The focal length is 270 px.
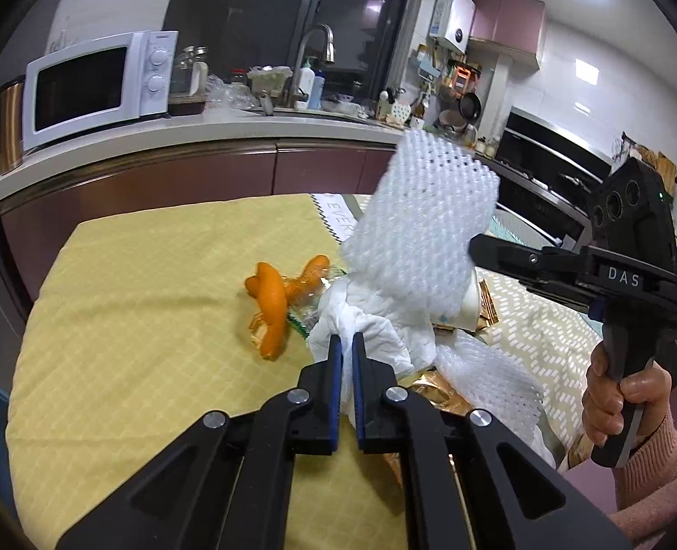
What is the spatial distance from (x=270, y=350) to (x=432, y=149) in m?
0.174

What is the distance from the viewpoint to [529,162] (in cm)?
146.0

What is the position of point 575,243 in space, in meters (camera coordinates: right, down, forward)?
(1.425, -0.186, 1.165)

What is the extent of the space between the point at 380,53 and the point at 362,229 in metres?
1.939

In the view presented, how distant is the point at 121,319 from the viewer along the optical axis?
0.530 feet

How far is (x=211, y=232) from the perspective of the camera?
279mm

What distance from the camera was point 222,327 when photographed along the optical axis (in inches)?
7.35

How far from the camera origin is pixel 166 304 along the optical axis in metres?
0.188

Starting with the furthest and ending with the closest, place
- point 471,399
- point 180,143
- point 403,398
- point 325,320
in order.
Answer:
point 180,143 > point 471,399 > point 325,320 > point 403,398

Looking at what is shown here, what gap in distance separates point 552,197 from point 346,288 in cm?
173.3

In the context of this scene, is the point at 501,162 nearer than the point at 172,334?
No

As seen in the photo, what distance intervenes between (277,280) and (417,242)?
0.104 m

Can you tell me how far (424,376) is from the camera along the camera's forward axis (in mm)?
178

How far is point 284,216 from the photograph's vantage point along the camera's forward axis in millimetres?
341

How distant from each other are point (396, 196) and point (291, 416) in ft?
0.432

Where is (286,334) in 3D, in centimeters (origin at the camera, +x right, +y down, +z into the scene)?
(-3.9, 4.4, 19.7)

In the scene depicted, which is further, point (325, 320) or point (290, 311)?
point (290, 311)

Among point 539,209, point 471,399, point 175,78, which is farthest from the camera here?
point 539,209

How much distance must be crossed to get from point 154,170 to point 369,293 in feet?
1.777

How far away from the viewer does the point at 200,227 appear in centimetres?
28.2

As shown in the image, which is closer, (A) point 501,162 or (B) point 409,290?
(B) point 409,290

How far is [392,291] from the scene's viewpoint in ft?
0.470

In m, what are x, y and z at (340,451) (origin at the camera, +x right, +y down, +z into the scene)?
(0.001, 0.103, 0.134)
